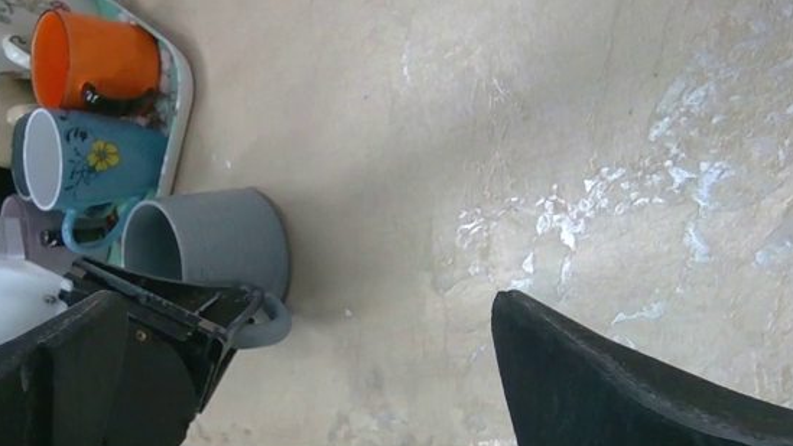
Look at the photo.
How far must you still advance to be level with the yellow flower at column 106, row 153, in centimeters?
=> 28.6cm.
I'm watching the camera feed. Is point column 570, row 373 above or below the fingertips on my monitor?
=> Below.
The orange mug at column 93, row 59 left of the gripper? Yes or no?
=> Yes.
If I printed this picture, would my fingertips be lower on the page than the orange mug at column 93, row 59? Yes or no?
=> Yes.
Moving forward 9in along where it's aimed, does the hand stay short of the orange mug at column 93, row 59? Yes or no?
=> Yes.
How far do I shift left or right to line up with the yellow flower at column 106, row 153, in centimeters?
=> Left 16.6cm.
